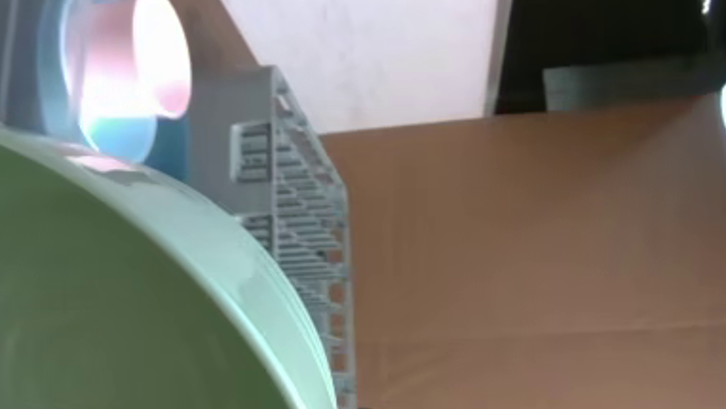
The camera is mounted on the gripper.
**Question:** the depth at the spot at pixel (x=0, y=236) in inches?
**Answer:** 5 inches

**Question:** What distance separates the spot at pixel (x=673, y=390) from the camera in inches?
**Answer:** 40 inches

**Question:** For this image, determine the depth of the spot at pixel (x=622, y=265). I need it in inches.
**Answer:** 43 inches

**Question:** Is the spot at pixel (x=101, y=14) out past 9 inches from the camera? Yes or no?
**Answer:** yes

**Question:** Does the spot at pixel (x=453, y=221) fall at a range of less than 30 inches from the camera? Yes or no?
**Answer:** no

**Question:** Now find how far the spot at pixel (x=622, y=265) is from the spot at pixel (x=101, y=14). I need it in inches.
**Answer:** 39 inches

**Question:** How far is the spot at pixel (x=607, y=253) from the spot at pixel (x=673, y=390) in inches?
**Answer:** 10 inches

**Question:** At what distance from the camera does the spot at pixel (x=601, y=307) appear in inches?
**Answer:** 43 inches

